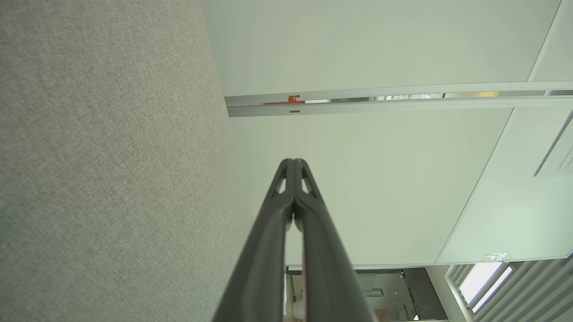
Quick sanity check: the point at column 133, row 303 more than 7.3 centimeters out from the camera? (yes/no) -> yes
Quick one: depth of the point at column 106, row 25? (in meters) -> Estimated at 0.159 meters.
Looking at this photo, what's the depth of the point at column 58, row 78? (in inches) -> Looks like 5.0 inches.
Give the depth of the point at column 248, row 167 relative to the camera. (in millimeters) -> 887 millimeters.
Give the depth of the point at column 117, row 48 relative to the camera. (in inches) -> The camera is 6.6 inches from the point at column 117, row 48.
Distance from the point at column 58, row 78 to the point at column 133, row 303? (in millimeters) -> It's about 184 millimeters.
